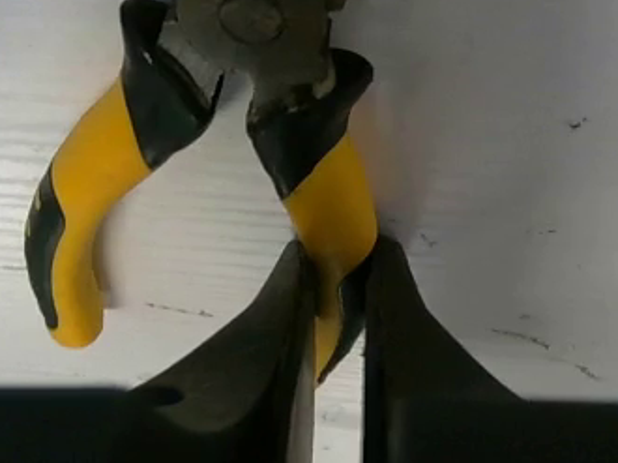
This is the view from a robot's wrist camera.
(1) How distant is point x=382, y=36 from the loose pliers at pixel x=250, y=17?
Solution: approximately 2.1 cm
